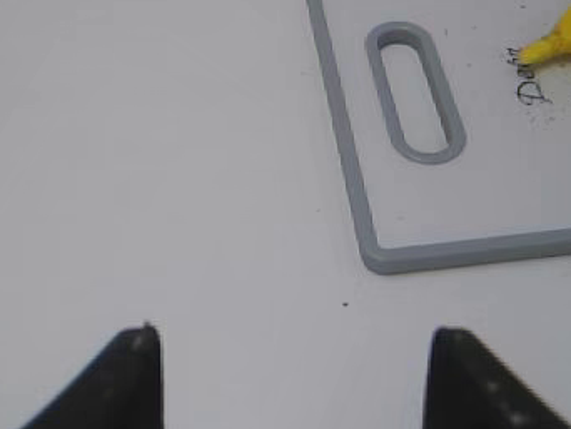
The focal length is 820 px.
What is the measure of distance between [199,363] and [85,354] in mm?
52

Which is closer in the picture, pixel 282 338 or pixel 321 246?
pixel 282 338

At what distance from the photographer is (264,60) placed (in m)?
0.483

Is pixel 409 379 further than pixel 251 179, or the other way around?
pixel 251 179

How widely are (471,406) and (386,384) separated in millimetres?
269

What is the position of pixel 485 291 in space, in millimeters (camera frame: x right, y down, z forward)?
(93, 36, 386)

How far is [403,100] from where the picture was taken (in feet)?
1.496

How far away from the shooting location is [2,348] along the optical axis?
0.376m

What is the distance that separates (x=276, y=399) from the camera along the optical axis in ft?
1.172

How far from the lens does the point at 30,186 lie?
431 millimetres

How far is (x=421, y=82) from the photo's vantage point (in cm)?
46.5

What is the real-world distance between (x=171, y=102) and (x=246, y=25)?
7.7 centimetres

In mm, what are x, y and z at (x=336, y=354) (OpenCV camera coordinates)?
(23, 62, 369)

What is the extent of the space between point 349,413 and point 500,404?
10.47 inches

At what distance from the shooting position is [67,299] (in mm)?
390

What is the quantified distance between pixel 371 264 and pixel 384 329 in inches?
1.33

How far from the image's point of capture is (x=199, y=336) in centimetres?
37.7

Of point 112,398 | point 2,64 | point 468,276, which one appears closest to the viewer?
point 112,398

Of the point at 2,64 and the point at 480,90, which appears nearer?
the point at 480,90

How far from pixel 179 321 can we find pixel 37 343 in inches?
2.54

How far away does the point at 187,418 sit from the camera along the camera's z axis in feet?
1.160

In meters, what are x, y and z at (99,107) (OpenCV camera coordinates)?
(-0.106, -0.061, 0.465)

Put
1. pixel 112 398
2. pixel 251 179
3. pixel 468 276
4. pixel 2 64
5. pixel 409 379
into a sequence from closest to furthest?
pixel 112 398, pixel 409 379, pixel 468 276, pixel 251 179, pixel 2 64
